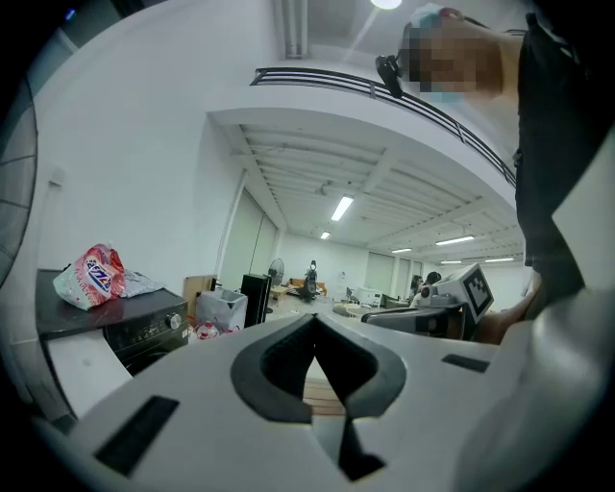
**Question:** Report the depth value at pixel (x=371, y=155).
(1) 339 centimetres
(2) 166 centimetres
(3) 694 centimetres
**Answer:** 2

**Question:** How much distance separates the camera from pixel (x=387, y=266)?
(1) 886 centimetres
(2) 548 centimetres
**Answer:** 2

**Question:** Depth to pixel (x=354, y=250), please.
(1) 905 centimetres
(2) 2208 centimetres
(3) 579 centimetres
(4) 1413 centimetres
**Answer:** 3

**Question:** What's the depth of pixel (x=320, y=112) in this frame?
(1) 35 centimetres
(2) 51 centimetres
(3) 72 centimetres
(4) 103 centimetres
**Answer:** 4

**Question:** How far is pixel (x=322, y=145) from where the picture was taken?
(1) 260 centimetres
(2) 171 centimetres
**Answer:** 2

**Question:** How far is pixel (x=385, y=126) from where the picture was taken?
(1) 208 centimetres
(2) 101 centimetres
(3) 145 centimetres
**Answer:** 2

